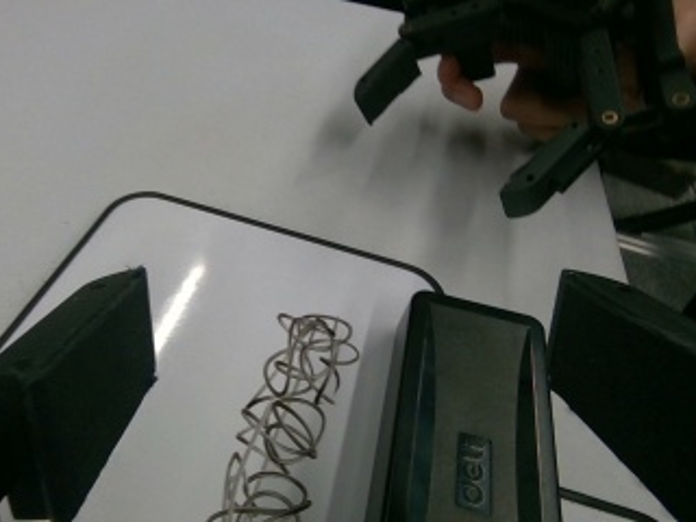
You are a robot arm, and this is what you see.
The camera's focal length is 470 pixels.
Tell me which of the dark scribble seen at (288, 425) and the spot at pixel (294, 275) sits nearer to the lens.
The dark scribble seen at (288, 425)
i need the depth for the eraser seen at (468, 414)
14.8 cm
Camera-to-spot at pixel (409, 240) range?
24.2 cm
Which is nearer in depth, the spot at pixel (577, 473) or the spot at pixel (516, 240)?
The spot at pixel (577, 473)
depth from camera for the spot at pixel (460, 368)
15.8 cm
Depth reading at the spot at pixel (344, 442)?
16.4 cm
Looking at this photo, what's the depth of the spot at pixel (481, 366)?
15.9 cm
